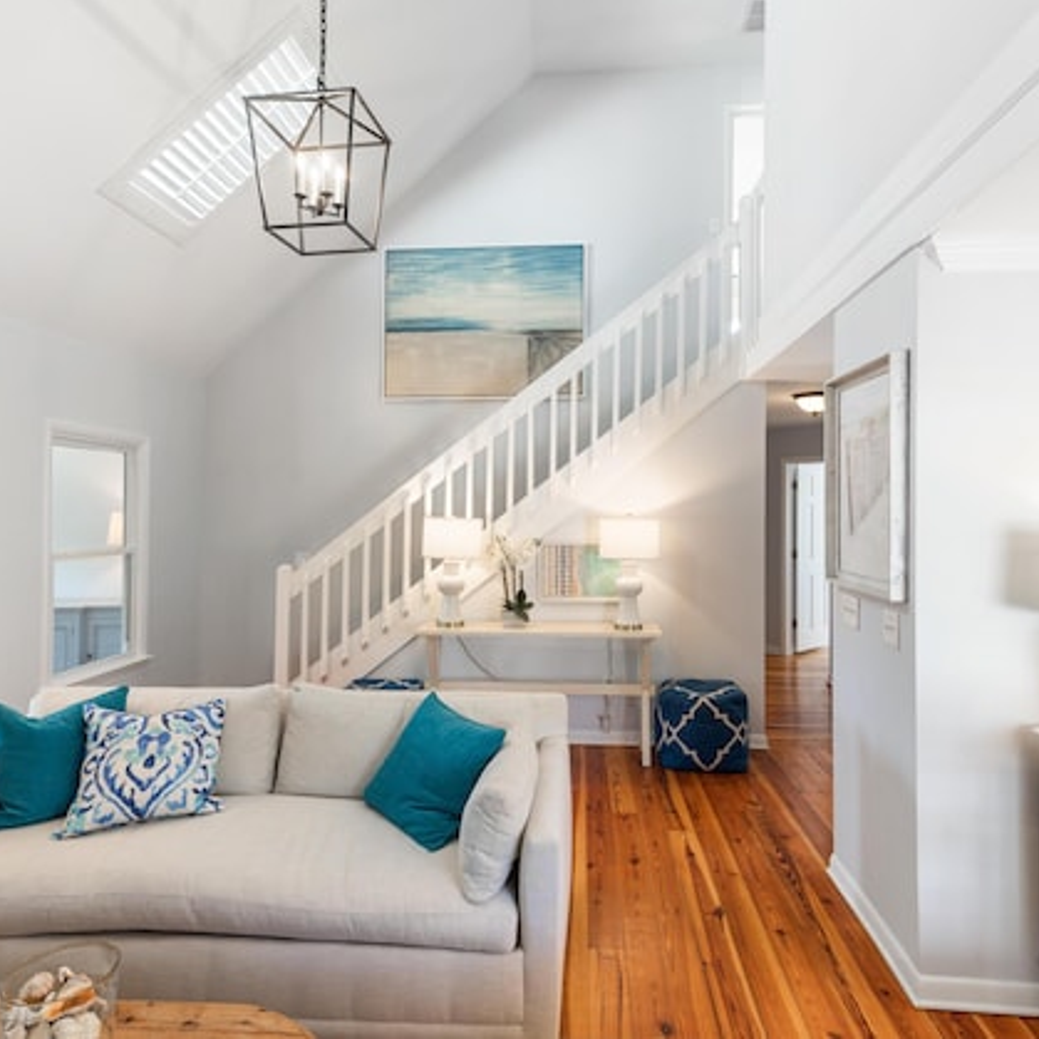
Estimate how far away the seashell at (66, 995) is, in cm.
120.2
